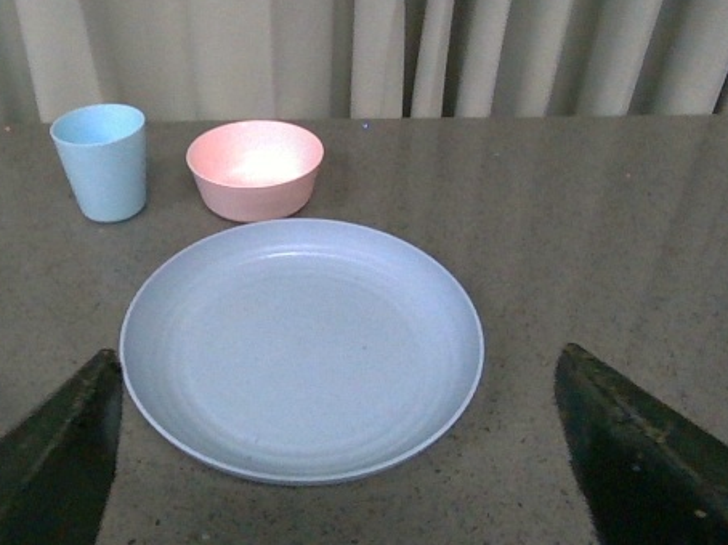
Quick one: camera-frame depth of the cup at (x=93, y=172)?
51.4 centimetres

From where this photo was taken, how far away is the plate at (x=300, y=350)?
41.3 centimetres

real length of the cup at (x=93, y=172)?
10.5 centimetres

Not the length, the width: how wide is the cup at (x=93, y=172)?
6.5 centimetres

